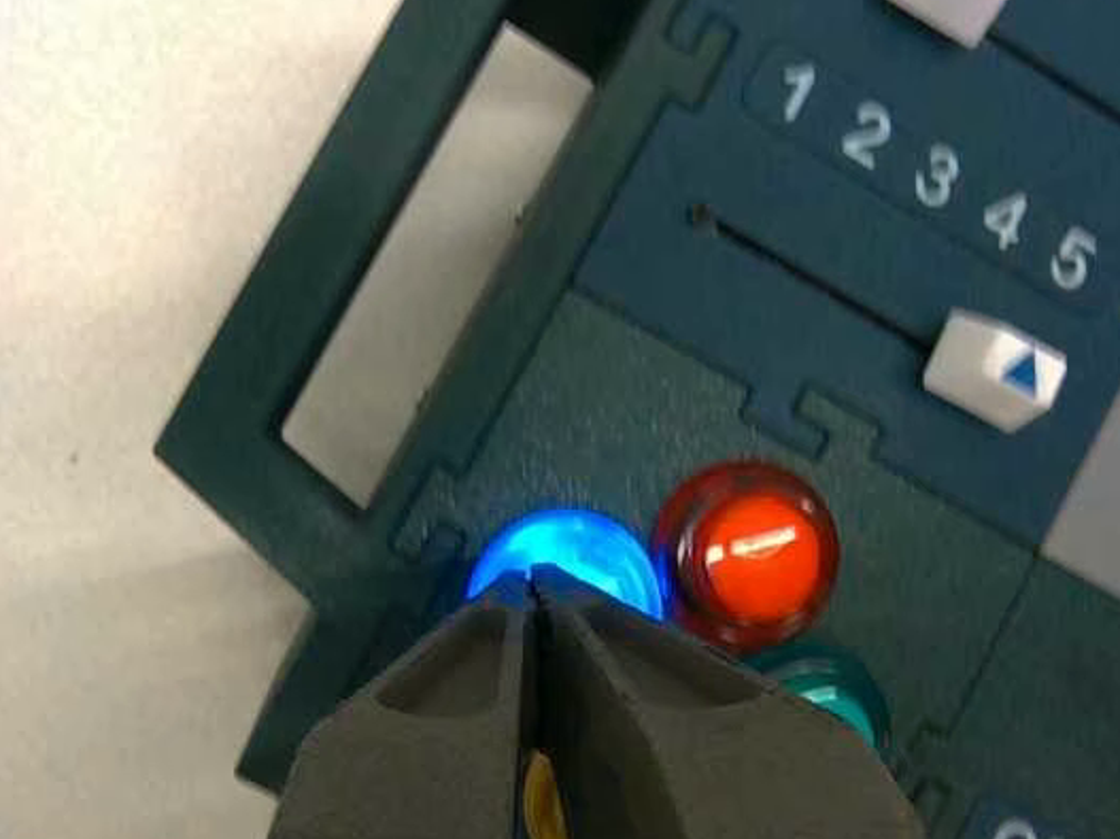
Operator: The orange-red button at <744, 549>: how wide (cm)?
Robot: approx. 3.0 cm
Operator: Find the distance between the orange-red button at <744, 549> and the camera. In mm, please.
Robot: approx. 151 mm
